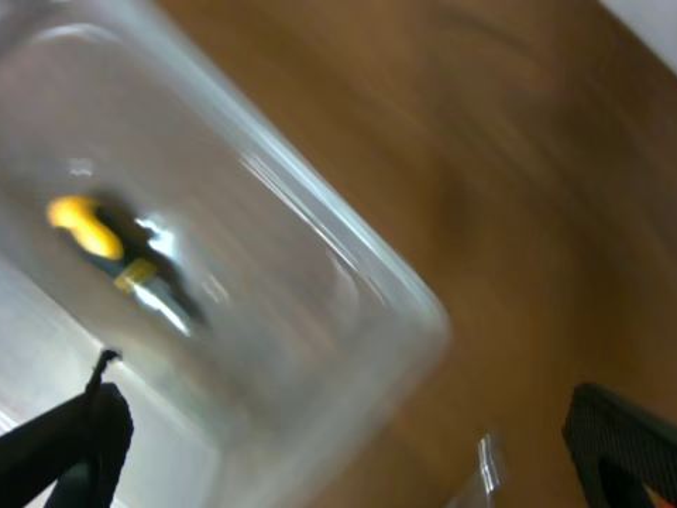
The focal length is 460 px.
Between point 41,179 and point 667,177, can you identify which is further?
point 667,177

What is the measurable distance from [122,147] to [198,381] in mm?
171

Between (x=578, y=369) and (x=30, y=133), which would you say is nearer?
(x=30, y=133)

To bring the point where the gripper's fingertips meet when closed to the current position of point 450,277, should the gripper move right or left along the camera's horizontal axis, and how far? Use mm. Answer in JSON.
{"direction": "right", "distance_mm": 82}

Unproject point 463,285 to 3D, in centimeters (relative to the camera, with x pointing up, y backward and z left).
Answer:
(-2.4, -34.0, -9.3)

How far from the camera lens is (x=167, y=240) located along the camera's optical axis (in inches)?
12.58

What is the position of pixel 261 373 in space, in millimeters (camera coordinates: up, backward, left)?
(-85, -327, 54)

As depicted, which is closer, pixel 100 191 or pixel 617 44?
pixel 100 191

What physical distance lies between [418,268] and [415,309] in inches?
1.19

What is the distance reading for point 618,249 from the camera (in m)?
0.350

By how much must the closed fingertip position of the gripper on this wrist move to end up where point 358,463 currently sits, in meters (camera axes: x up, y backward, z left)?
(-0.119, -0.239, -0.014)

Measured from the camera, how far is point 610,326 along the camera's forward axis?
1.148ft

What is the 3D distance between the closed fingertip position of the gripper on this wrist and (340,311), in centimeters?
23.7

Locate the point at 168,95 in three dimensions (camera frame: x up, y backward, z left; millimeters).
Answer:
(111, -319, 118)

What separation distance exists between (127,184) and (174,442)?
183mm

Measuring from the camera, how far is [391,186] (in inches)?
13.17

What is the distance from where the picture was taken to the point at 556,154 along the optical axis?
0.345m

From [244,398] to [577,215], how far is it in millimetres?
284

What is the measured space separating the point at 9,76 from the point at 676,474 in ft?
1.304

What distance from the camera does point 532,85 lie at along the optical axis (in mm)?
343

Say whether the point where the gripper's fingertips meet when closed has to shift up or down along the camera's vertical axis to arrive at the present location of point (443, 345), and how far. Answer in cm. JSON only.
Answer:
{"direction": "down", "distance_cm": 3.3}

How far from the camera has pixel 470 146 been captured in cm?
33.9

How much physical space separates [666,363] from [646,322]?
0.121ft

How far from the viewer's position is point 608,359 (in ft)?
1.148

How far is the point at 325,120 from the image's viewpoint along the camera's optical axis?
33.0 centimetres
